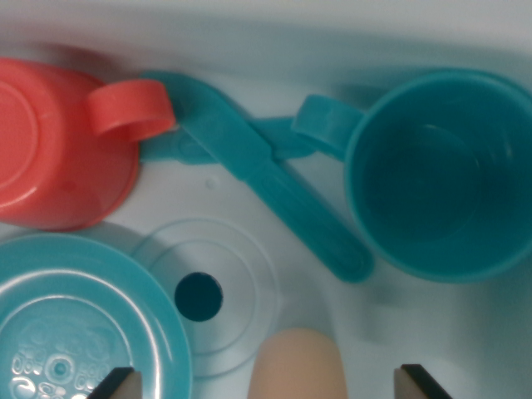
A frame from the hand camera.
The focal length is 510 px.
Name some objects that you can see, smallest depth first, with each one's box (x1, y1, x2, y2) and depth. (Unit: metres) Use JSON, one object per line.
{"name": "red plastic cup", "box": [0, 58, 175, 231], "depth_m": 0.146}
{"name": "teal plastic cup", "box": [293, 71, 532, 283], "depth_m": 0.177}
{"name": "teal plastic utensil", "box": [143, 71, 373, 282], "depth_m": 0.179}
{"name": "teal plastic utensil", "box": [140, 117, 314, 165], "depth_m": 0.181}
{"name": "teal plastic utensil", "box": [0, 234, 191, 399], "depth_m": 0.183}

